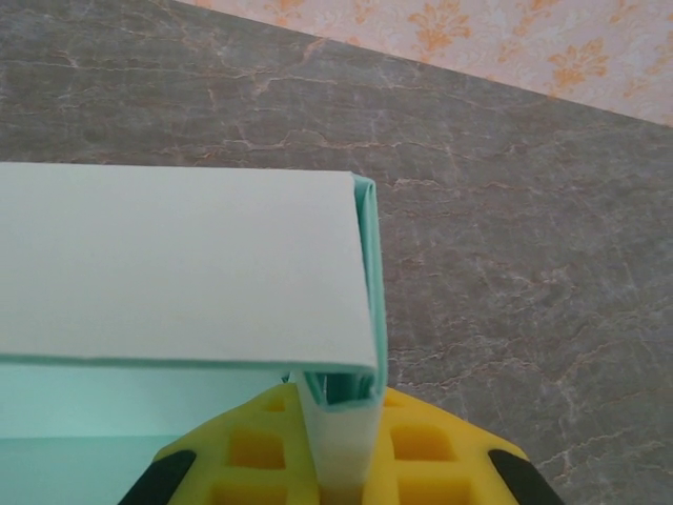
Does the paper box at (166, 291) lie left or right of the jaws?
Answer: left
